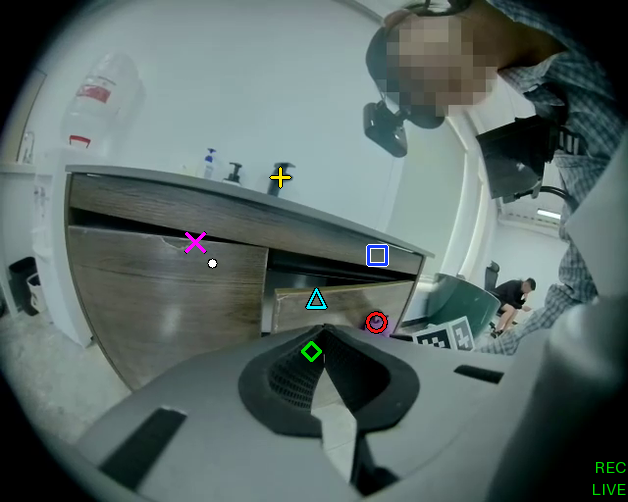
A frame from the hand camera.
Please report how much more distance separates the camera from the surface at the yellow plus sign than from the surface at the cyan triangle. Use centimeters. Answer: 27.1 cm
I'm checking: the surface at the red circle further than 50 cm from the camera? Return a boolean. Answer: false
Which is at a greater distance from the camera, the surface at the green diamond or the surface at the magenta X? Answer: the surface at the magenta X
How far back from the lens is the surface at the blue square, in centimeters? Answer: 27.9 cm
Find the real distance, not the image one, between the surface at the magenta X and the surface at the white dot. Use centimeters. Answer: 3.6 cm
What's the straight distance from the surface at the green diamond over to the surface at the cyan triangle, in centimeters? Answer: 12.3 cm
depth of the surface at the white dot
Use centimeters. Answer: 17.7 cm
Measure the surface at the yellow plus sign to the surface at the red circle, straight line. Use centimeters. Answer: 52.5 cm
